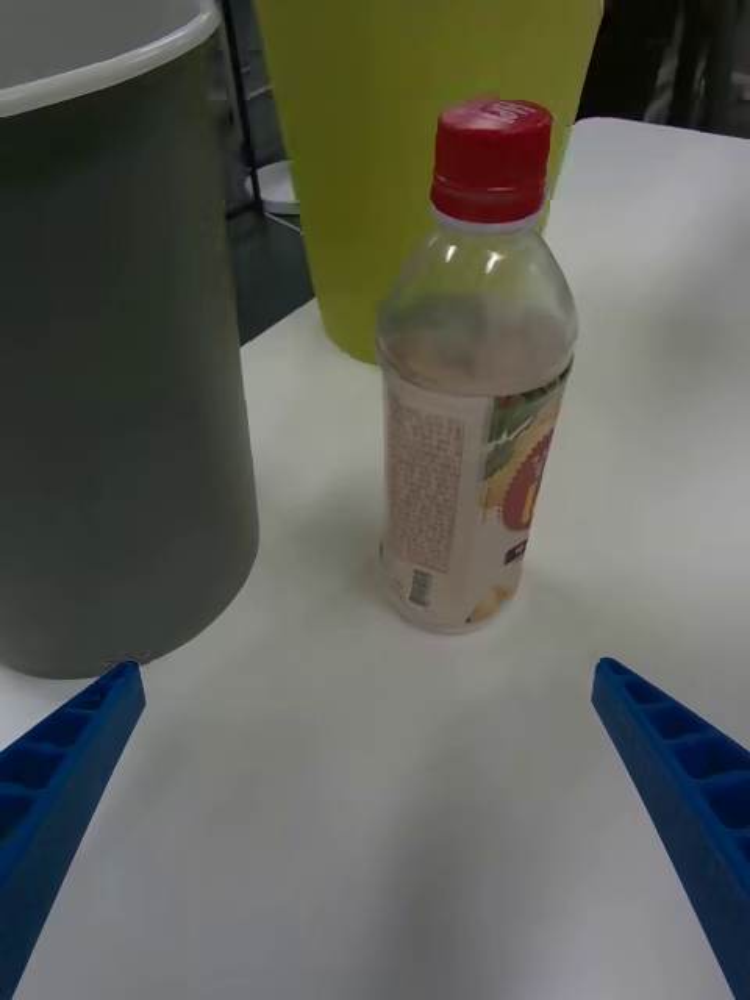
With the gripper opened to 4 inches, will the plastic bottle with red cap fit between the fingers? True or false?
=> True
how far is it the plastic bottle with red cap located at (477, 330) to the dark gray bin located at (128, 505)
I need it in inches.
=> Approx. 5.4 inches
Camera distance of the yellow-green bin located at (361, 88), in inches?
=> Approx. 12.0 inches
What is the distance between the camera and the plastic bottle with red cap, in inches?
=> Approx. 7.1 inches
